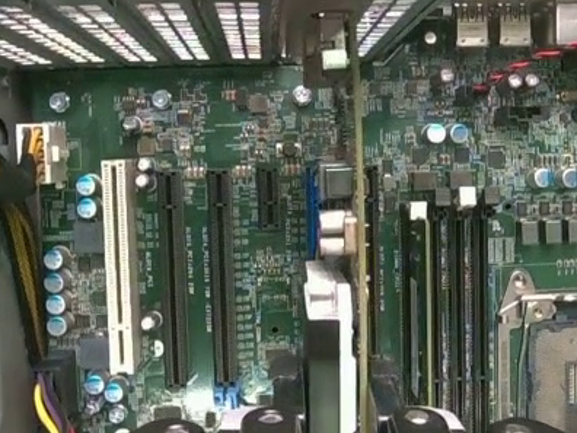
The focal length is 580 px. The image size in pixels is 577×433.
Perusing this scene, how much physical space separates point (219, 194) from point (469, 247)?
109mm

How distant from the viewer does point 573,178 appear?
0.793 feet

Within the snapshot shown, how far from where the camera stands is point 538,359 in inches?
9.95

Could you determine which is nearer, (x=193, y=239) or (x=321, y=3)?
(x=321, y=3)

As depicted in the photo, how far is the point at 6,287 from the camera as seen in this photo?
22.6 centimetres

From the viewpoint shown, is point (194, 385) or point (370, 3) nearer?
point (370, 3)

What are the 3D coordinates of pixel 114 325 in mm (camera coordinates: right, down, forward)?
(-70, 44, 234)

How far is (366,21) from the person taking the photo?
169 mm

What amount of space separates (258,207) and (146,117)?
6.0 centimetres

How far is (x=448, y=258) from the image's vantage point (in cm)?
24.7

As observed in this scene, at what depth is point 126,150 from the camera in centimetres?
24.0

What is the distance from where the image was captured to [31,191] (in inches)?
7.71

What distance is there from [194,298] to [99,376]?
1.97 inches

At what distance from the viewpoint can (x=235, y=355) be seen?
24.8 cm

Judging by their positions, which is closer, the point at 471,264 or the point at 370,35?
the point at 370,35

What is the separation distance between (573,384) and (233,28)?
211 millimetres

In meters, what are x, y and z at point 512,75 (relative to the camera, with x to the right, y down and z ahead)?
(0.093, -0.058, 0.232)

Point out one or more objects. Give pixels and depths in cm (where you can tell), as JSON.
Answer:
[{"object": "green motherboard", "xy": [276, 120], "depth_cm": 24.1}, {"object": "gpu", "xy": [332, 322]}]
